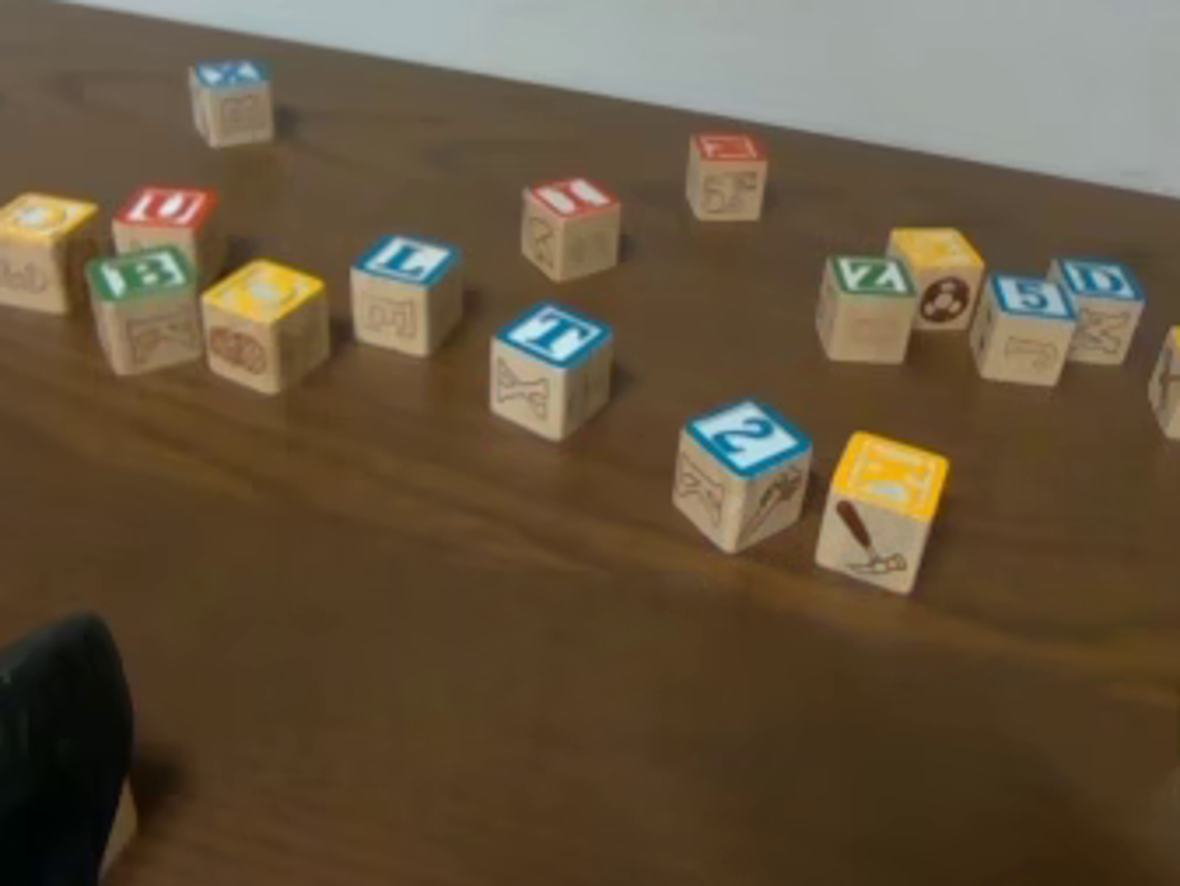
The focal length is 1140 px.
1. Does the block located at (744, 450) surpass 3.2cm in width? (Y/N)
Y
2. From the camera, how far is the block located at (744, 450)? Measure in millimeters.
Roughly 337mm.
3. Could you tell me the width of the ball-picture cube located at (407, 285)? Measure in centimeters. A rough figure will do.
My estimate is 4cm.
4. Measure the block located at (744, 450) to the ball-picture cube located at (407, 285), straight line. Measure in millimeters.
It comes to 136mm.
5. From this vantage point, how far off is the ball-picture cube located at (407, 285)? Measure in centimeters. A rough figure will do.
39cm, roughly.
